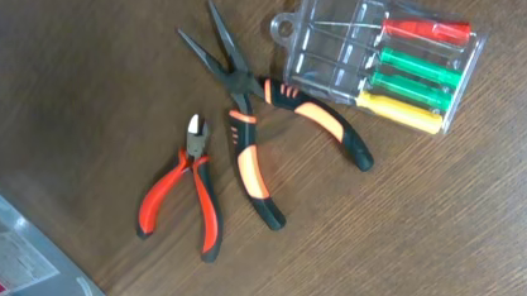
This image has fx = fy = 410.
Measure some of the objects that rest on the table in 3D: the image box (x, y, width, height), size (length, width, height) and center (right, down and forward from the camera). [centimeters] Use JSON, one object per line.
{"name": "needle nose pliers", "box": [178, 1, 195, 229], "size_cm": [15.4, 8.9, 1.7], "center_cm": [-0.1, -2.8, 29.6]}

